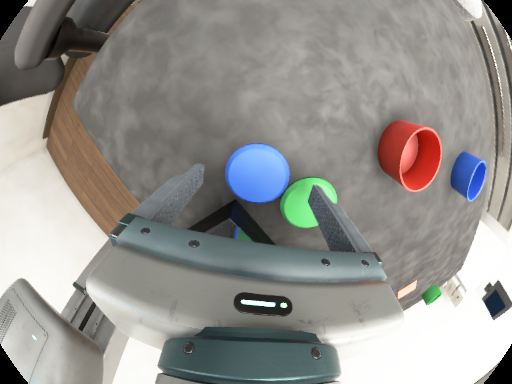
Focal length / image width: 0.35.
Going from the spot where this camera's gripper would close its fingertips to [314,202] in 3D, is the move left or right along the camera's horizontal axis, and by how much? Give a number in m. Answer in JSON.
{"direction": "right", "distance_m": 0.062}

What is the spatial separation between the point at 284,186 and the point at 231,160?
0.078 metres

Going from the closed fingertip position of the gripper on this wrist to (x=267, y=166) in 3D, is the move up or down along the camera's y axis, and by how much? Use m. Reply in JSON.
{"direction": "up", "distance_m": 0.022}

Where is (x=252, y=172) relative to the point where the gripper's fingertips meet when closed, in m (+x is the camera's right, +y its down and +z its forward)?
(-0.007, -0.015, 0.022)

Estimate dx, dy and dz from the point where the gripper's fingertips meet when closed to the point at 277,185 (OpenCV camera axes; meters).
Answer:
(0.026, 0.001, 0.029)

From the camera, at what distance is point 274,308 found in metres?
0.048

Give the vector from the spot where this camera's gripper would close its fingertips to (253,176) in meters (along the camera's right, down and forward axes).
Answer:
(-0.005, -0.010, 0.024)

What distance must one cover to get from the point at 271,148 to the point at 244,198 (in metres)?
0.078

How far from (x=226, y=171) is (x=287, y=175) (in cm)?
8.1

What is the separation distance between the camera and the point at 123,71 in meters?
0.172

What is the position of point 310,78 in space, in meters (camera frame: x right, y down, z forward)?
(0.065, -0.136, 0.179)

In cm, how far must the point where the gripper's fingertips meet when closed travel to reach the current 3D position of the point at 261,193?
3.8

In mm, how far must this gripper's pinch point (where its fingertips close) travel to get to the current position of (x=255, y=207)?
67

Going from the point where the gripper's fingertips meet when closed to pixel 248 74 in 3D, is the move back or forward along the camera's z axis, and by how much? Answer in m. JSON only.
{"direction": "back", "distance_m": 0.027}

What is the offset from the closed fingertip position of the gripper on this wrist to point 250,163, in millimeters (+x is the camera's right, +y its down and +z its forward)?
(-9, -26, 16)

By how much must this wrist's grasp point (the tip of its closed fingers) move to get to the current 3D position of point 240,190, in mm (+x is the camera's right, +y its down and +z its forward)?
(-23, 8, 35)

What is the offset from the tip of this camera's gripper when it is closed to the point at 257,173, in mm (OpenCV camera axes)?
(0, -14, 22)

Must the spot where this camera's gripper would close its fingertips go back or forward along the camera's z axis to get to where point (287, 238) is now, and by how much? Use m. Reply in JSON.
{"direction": "forward", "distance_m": 0.084}

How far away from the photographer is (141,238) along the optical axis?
64mm

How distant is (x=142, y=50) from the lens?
15.9 centimetres
